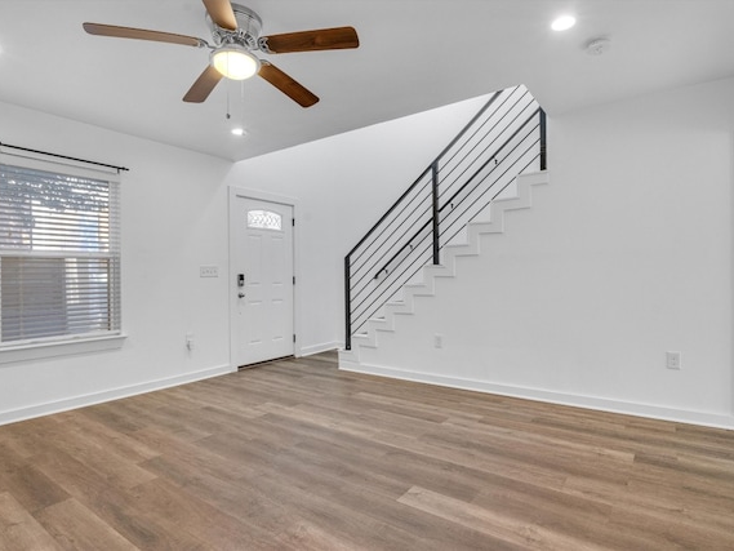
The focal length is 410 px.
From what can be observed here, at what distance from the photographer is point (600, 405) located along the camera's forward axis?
3370 mm

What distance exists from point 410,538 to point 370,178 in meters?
4.99

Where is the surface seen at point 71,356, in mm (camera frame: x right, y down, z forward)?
(-2635, 726, 3730)

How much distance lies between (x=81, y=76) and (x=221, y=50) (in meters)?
1.52

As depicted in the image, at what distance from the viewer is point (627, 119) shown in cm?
329

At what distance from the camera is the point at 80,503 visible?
212cm

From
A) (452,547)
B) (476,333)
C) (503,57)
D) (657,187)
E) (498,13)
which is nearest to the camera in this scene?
(452,547)

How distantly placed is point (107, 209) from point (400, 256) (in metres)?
3.36

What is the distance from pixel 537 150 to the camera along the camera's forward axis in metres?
4.12

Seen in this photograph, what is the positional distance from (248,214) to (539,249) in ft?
11.3

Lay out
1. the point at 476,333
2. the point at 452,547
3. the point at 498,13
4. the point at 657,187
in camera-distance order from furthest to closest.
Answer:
1. the point at 476,333
2. the point at 657,187
3. the point at 498,13
4. the point at 452,547

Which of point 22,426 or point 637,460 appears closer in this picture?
point 637,460

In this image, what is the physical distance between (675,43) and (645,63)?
0.83 ft

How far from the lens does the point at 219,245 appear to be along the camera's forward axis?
4.87 meters

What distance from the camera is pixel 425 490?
216 cm

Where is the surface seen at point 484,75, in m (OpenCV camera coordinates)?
(0.84, -1.43, 2.91)

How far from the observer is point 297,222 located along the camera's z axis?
19.1ft

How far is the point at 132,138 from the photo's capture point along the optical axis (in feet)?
13.5

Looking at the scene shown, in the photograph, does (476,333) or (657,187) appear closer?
(657,187)

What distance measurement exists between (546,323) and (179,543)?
3108 mm

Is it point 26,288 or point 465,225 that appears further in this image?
point 465,225

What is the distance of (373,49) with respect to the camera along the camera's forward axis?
2564mm

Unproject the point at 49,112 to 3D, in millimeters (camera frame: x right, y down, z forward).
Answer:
(-2711, -1390, 3575)
